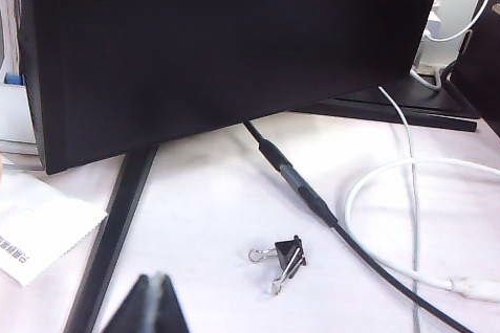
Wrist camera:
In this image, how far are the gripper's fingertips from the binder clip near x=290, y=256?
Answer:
225 millimetres.
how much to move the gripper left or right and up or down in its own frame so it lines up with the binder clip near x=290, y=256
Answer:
63 millimetres to the right, then 153 millimetres down.
